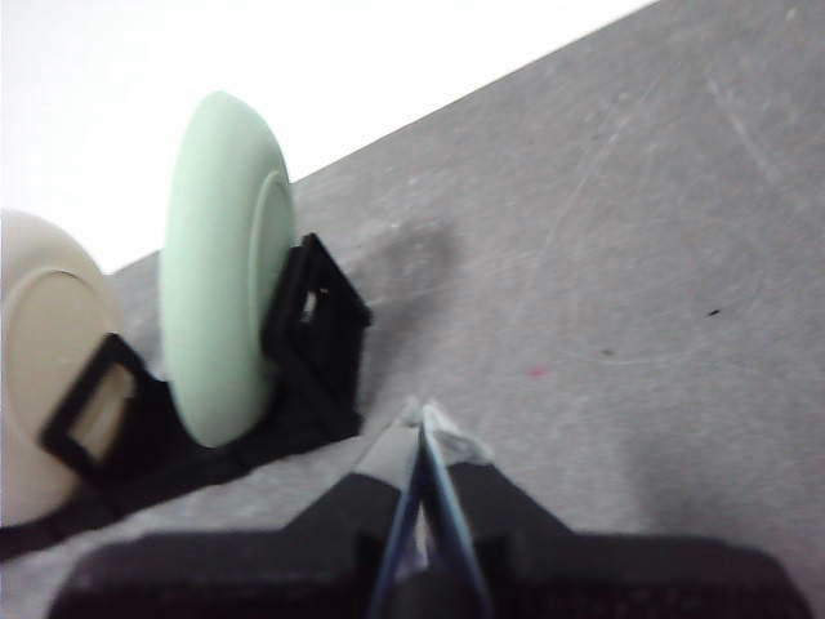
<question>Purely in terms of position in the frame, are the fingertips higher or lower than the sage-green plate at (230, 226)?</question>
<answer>lower</answer>
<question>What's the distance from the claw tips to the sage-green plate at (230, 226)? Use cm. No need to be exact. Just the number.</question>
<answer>15</answer>
